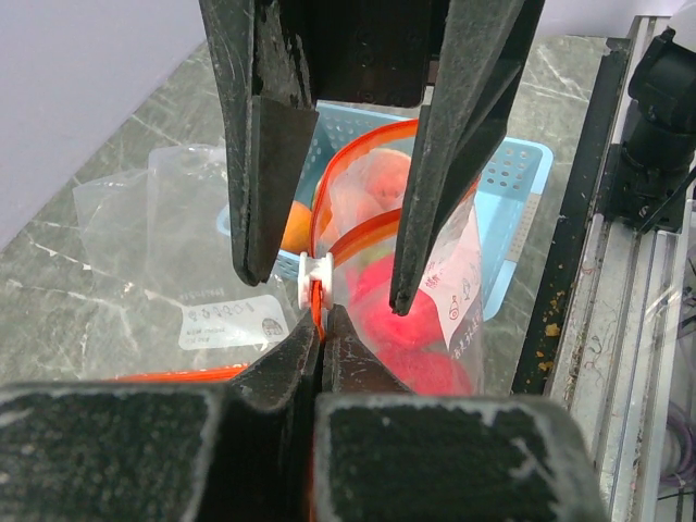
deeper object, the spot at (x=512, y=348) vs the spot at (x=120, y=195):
The spot at (x=120, y=195)
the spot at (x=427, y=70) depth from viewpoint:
14.0 centimetres
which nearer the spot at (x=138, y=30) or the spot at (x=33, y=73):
The spot at (x=33, y=73)
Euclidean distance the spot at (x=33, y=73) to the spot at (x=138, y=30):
19.5 centimetres
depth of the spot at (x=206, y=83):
75.0 centimetres
